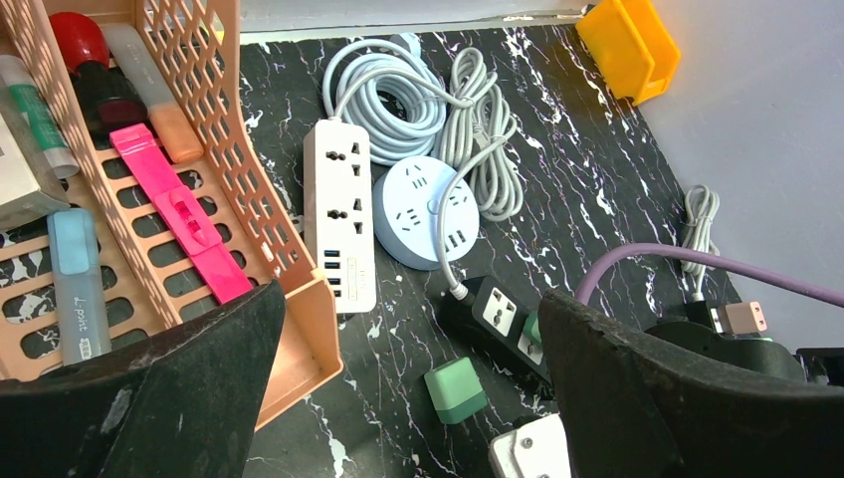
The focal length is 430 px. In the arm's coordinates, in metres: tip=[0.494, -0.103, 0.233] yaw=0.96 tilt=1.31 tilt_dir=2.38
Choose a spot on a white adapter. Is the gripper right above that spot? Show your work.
White adapter: at (338, 176)
Going straight down, the gripper lands at: (265, 361)
Gap right in the image ≈ 0.029 m
Gap up in the image ≈ 0.143 m
Image right, in the arm's axes = (cos(yaw), sin(yaw)) = (cos(0.96), sin(0.96)) = (0.574, 0.819)
Image up, in the arm's axes = (-sin(yaw), cos(yaw)) = (-0.819, 0.574)
Move = gap right × image right + gap up × image up = 0.029 × (0.574, 0.819) + 0.143 × (-0.819, 0.574) = (-0.100, 0.106) m
Goal = tip + move = (0.494, -0.103) + (-0.100, 0.106) = (0.394, 0.003) m
Distance to move = √((-0.100)² + 0.106²) = 0.146 m
Lined up (within 0.02 m)? 0.146 ≥ 0.02, so no
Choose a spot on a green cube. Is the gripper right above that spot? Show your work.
Green cube: at (455, 390)
Going straight down, the gripper lands at: (265, 361)
Gap right in the image ≈ 0.154 m
Gap up in the image ≈ -0.017 m
Image right, in the arm's axes = (cos(yaw), sin(yaw)) = (cos(0.96), sin(0.96)) = (0.574, 0.819)
Image up, in the arm's axes = (-sin(yaw), cos(yaw)) = (-0.819, 0.574)
Move = gap right × image right + gap up × image up = 0.154 × (0.574, 0.819) + (-0.017) × (-0.819, 0.574) = (0.102, 0.116) m
Goal = tip + move = (0.494, -0.103) + (0.102, 0.116) = (0.596, 0.013) m
Distance to move = √(0.102² + 0.116²) = 0.154 m
Lined up (within 0.02 m)? 0.154 ≥ 0.02, so no
